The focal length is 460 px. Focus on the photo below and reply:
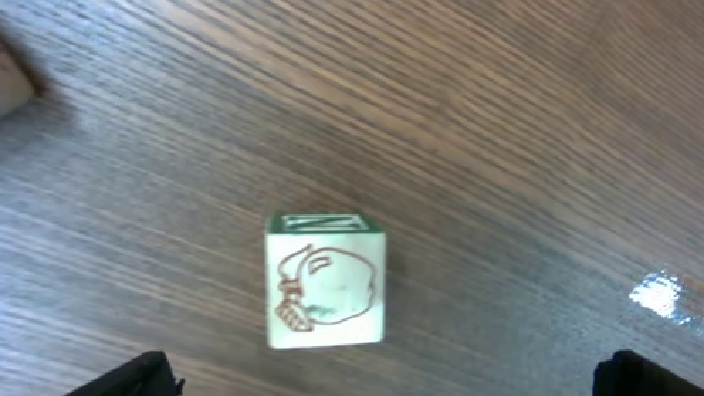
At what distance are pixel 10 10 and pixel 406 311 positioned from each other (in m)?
0.14

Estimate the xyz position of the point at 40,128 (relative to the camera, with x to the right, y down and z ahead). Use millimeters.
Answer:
(-85, -19, 133)

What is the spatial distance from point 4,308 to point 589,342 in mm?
192

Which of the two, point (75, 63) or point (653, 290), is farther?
point (653, 290)

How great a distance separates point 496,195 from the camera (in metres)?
0.15

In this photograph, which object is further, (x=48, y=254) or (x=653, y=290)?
(x=653, y=290)

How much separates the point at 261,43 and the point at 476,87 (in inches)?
2.63

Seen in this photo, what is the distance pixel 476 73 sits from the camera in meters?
0.15

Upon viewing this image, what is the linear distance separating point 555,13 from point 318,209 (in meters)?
0.10

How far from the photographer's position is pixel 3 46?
129mm

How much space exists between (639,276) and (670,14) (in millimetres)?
94

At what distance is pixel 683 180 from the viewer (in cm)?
16.1

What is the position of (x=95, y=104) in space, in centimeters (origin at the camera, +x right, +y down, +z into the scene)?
(-7.0, -2.6, 13.4)

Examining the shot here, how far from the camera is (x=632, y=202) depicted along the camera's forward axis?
0.16m

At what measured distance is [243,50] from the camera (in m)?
0.14

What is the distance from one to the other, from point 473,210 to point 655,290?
0.08m

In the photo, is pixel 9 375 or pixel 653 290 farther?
pixel 653 290

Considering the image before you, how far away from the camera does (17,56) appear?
13.0 centimetres

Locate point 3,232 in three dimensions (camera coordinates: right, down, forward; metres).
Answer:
(-0.096, 0.010, 0.135)

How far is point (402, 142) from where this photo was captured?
0.15 m

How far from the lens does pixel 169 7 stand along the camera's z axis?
5.23 inches
